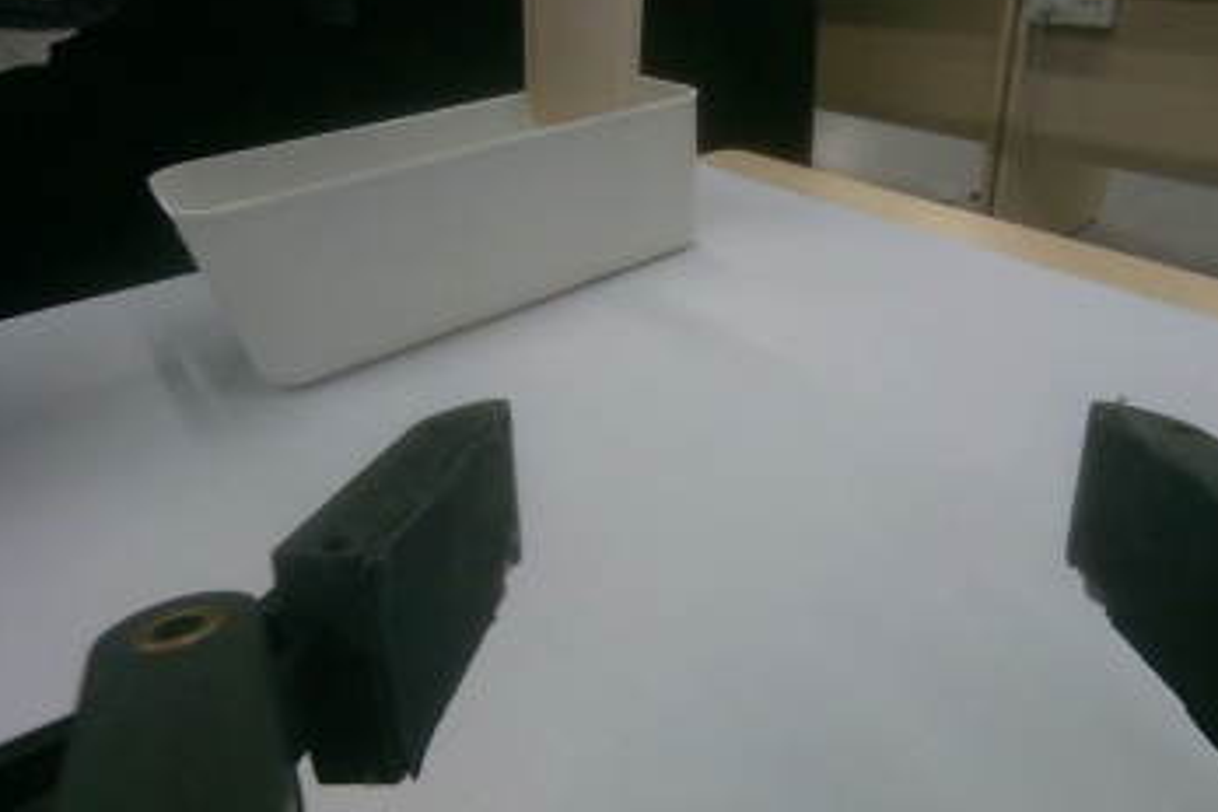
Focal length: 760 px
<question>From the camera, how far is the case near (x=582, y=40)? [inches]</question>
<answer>17.6</answer>
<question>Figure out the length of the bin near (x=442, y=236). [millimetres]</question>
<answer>257</answer>
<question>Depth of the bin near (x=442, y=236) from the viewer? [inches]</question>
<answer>14.9</answer>
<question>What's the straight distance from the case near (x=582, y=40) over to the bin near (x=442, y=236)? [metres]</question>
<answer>0.157</answer>
